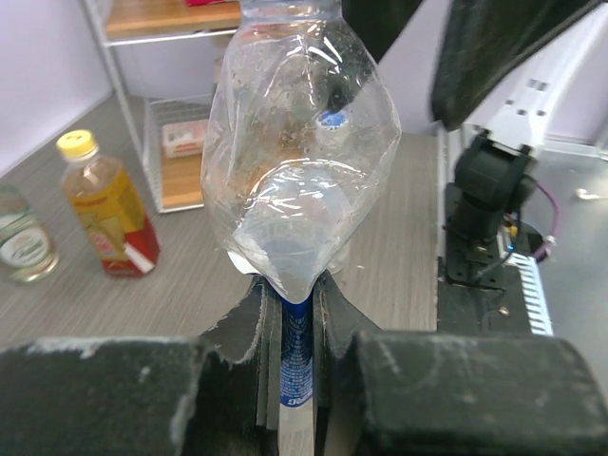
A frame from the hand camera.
Q1. In this image, is the bottle seen at (100,190) narrower than 0.2 m?
A1. yes

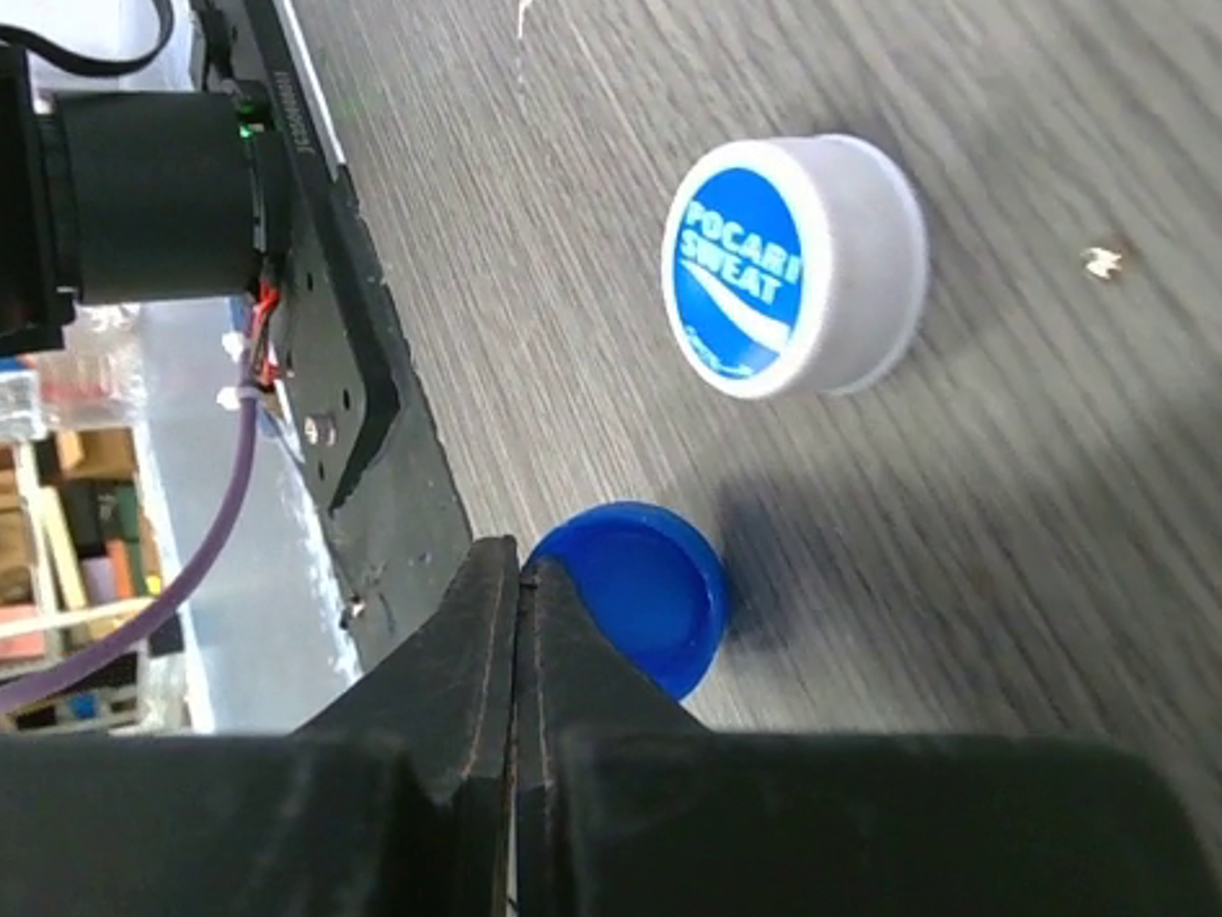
Q2. In this image, is the white cap seen at (794,275) narrower than 0.07 m?
A2. yes

